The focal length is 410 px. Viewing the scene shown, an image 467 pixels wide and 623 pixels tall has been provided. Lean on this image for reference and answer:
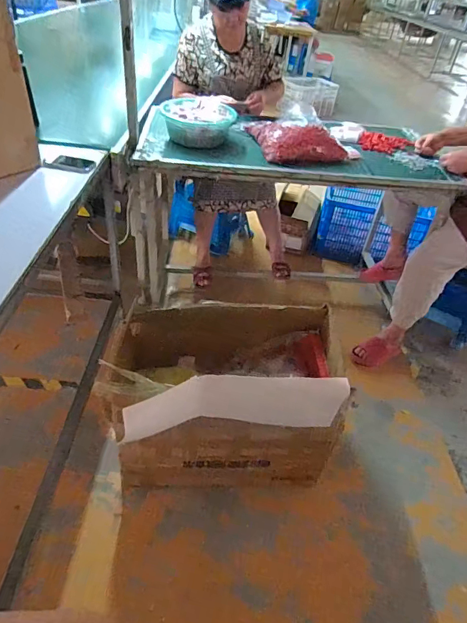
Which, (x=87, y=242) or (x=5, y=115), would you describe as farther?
(x=87, y=242)

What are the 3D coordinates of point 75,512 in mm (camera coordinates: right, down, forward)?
(-478, 606, 1236)

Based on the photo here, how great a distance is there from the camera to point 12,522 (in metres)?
1.20

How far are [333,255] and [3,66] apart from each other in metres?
1.88

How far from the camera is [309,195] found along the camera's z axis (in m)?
2.70

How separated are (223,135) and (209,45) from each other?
608mm

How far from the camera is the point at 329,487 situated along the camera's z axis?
4.191 ft

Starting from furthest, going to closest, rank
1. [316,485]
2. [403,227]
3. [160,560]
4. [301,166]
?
[403,227] > [301,166] > [316,485] > [160,560]

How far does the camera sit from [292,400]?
3.341 feet

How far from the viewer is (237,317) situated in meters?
1.41

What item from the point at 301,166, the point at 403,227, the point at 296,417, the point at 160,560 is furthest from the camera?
the point at 403,227

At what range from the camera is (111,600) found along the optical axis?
1075mm

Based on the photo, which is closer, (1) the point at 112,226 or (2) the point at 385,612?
(2) the point at 385,612

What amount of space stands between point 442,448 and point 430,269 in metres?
0.70

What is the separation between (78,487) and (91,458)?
0.303 ft

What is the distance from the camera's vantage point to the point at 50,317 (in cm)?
168.2

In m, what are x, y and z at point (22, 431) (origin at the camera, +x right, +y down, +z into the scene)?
(-0.804, 0.455, 1.554)

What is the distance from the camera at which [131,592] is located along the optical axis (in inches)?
43.08

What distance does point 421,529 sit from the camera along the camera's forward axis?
1.36m

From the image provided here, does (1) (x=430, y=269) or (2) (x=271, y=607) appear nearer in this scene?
(2) (x=271, y=607)

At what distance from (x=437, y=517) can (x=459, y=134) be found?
147.2 centimetres

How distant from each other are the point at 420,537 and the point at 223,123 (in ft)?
5.25

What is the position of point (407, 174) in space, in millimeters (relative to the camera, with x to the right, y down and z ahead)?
(692, -545, 1623)
